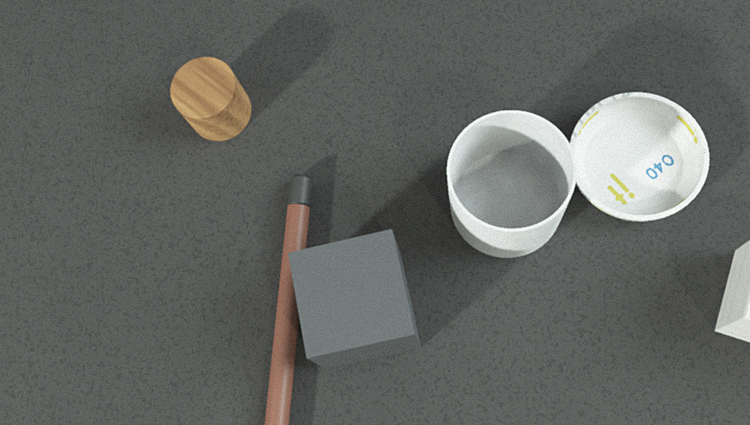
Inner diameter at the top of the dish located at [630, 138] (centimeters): 5.1 cm
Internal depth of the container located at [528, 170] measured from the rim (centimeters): 4.1 cm
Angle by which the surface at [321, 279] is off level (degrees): 0 deg
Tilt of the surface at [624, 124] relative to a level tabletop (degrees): 0 deg
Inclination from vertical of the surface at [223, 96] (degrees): 90 deg
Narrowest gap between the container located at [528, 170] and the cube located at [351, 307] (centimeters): 2.6 cm
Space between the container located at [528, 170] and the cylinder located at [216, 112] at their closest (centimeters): 9.7 cm
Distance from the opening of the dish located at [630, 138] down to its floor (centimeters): 1.0 cm
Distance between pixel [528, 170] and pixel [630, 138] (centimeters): 4.5 cm
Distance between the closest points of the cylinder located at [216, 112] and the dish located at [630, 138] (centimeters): 14.1 cm
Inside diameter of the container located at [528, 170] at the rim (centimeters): 4.5 cm
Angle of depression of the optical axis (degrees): 73 deg
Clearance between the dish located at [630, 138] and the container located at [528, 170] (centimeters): 0.4 cm
